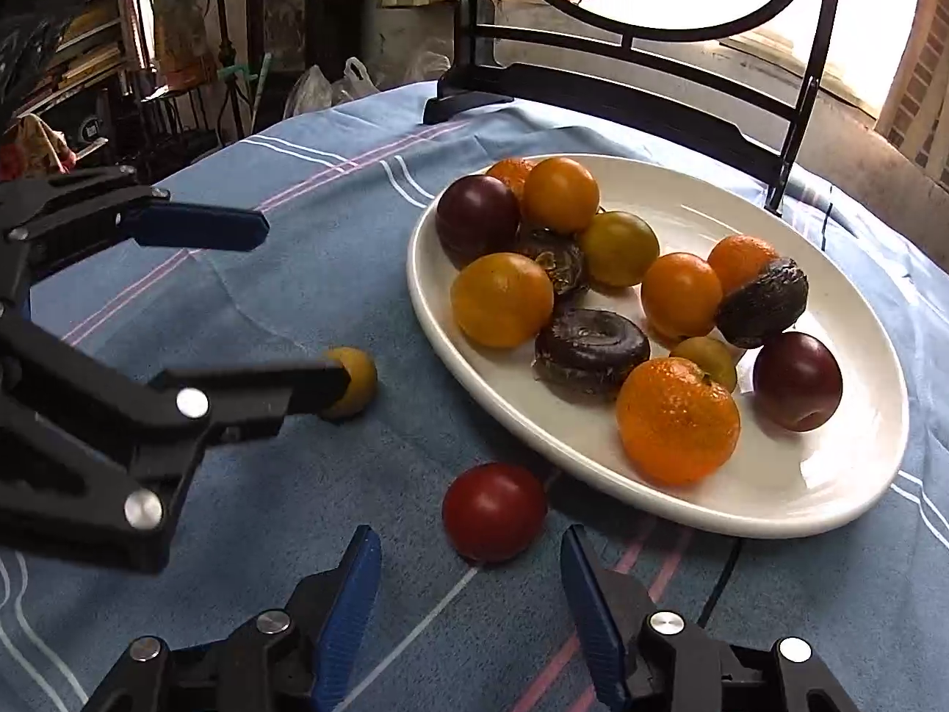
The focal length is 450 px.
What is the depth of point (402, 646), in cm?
11.8
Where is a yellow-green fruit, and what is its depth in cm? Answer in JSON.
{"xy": [618, 245], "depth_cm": 18.5}
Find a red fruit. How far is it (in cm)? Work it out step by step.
Position in the image: (496, 506)
Edges: (442, 512), (546, 512)
Apparent size = 546 - 442 = 104 px
Actual size ≈ 2.9 cm
Depth = focal length * actual size / apparent size = 450 * 2.9 / 104 = 12.5 cm
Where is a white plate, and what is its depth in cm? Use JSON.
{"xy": [785, 483], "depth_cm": 14.3}
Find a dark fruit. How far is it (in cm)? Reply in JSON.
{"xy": [798, 374], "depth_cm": 13.8}
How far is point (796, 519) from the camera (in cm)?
10.7
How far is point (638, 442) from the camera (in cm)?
13.4
